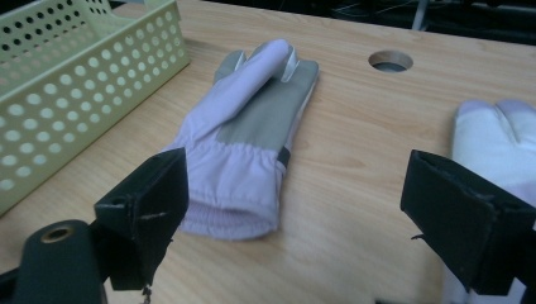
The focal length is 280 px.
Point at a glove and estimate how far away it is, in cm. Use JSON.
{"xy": [239, 126], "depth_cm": 23.3}
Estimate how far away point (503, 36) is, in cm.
154.3
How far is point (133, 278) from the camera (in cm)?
6.6
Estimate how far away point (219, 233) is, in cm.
19.7
